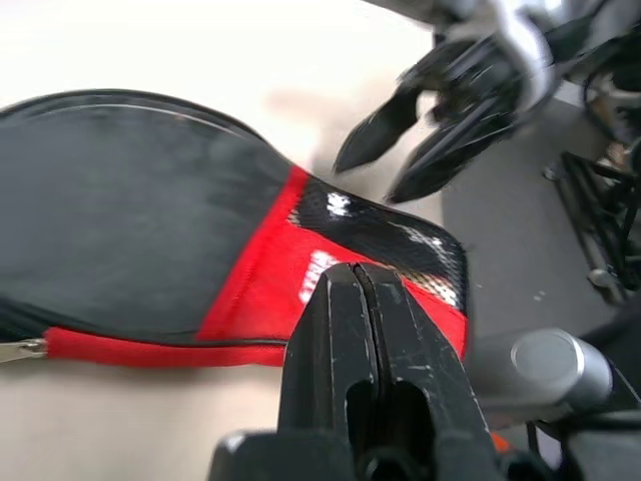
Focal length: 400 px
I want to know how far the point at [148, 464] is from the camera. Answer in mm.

Its depth is about 137 mm.

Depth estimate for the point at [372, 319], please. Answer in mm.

Close to 70 mm.

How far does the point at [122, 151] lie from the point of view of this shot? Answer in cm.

It's 22.0 cm away.

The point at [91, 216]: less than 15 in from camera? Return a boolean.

true

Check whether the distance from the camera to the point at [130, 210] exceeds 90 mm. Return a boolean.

true

